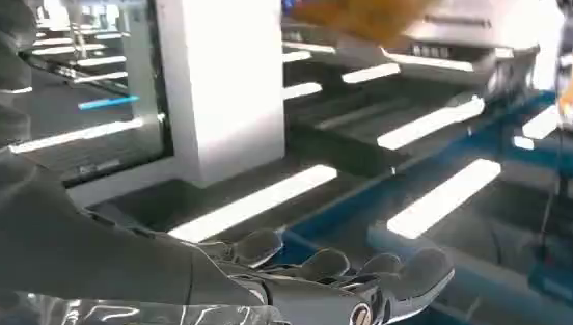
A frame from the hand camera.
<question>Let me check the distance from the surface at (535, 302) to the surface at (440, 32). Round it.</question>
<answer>20 feet</answer>
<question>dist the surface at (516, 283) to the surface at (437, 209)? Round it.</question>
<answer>3 feet</answer>
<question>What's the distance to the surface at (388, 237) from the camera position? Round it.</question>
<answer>9 feet</answer>
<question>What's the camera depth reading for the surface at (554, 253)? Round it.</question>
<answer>6 feet</answer>
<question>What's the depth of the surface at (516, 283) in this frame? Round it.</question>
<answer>7 feet</answer>
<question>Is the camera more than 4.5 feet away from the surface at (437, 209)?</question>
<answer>Yep</answer>
